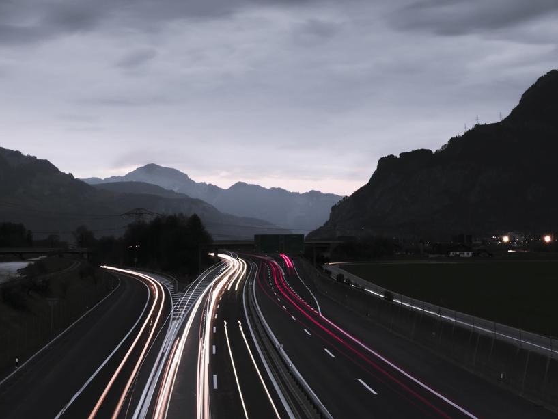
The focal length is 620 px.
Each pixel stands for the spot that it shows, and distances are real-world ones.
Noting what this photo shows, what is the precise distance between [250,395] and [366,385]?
22.6 ft

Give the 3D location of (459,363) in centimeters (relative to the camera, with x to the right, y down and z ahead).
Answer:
(1219, 1037, 4181)

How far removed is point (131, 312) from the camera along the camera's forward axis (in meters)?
77.1

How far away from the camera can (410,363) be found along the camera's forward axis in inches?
1673

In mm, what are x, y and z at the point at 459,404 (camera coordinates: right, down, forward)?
(9277, 10030, 31934)

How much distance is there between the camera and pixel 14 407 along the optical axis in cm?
3304

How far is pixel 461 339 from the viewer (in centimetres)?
4269

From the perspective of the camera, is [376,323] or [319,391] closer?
[319,391]

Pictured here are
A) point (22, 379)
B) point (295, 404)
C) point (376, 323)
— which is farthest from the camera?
point (376, 323)

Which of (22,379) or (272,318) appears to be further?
(272,318)

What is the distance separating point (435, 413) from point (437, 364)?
12.2m

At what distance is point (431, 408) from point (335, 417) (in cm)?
532

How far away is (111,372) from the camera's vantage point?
41720 millimetres

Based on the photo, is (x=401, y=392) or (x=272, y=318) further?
(x=272, y=318)

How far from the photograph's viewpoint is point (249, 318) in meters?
69.7

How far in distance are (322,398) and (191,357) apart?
1527 cm

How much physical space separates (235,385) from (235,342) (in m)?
16.6

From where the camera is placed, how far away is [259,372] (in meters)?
40.6

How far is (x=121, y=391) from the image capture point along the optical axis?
35949mm

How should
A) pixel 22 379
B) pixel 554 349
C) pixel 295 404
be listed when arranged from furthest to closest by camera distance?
pixel 554 349
pixel 22 379
pixel 295 404

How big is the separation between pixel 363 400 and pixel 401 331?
2319cm

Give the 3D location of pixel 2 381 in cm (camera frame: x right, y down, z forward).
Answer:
(-1769, 1097, 3910)

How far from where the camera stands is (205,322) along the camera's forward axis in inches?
2566
